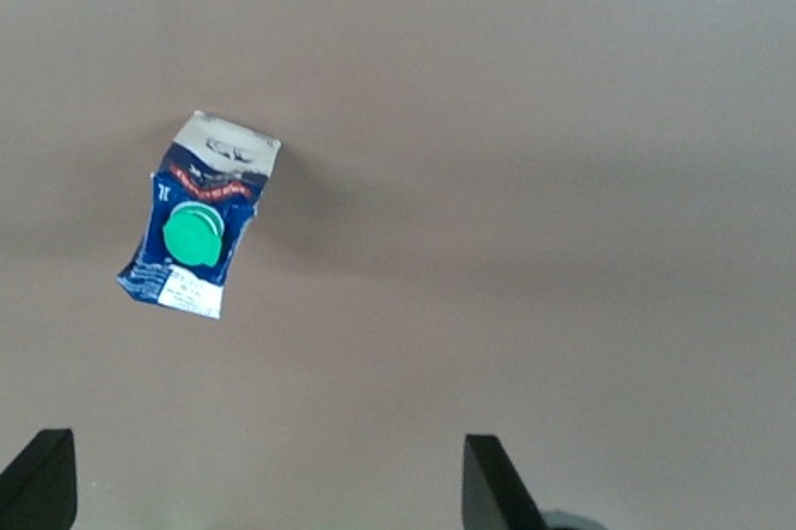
Along the gripper's own axes, the milk @ <193, 239> is offset from the fingertips by 5.8 cm to the left, 1.9 cm up and 21.1 cm forward.
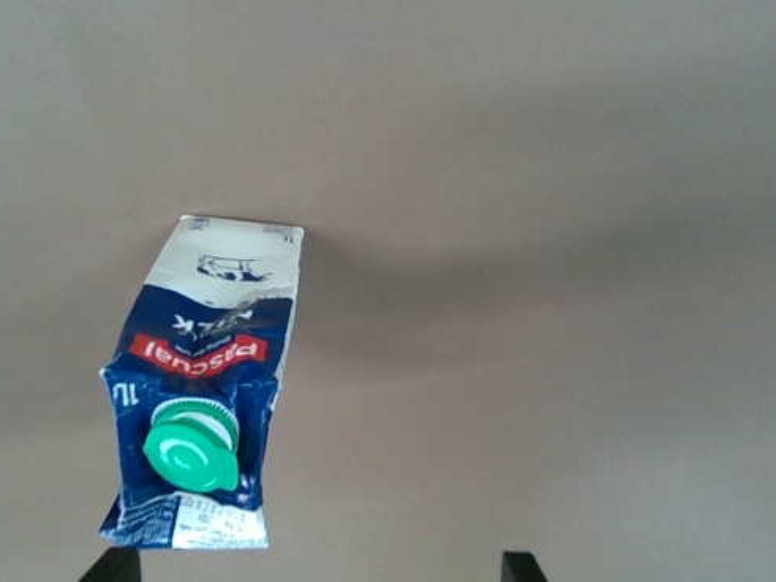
Along the gripper's own axes, the milk @ <207, 391> is offset from the fingertips by 4.7 cm to the left, 3.5 cm up and 6.4 cm forward.
